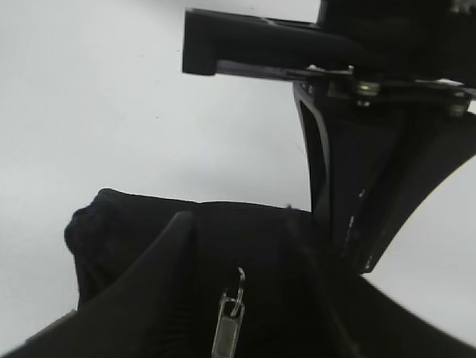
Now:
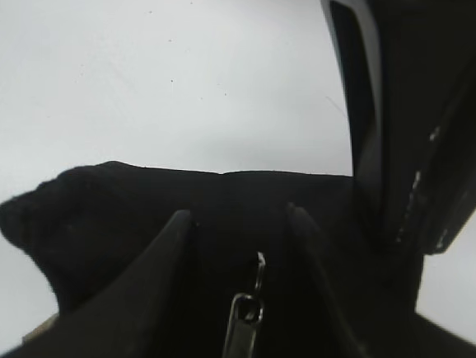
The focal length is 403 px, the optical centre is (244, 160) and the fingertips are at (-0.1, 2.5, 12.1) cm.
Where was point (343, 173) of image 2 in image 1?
[304, 209]
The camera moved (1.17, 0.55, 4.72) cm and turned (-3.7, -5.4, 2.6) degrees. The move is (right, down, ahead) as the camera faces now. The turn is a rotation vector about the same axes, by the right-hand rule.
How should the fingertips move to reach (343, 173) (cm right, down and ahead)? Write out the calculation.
Match in image 1: (304, 209)
Lens distortion: small
With the camera's turn undone = (304, 209) rotated by (3.7, 5.4, -2.6) degrees = (345, 180)
Disparity in y = 180 - 173 = 7 px, too small to triangulate
Depth by eye ≈ 35.2 cm
Right of the camera = (x - centre x) × depth / focal length = (343 - 244) × 35.2 / 403 = 8.6 cm
Down from the camera = (y - centre y) × depth / focal length = (173 - 160) × 35.2 / 403 = 1.1 cm
From the fingertips = (right, down, depth) - fingertips = (8.6, 1.1, 35.2) - (-0.1, 2.5, 12.1) = (8.7, -1.4, 23.1) cm
If I closed now, would that point be between the fingertips? no
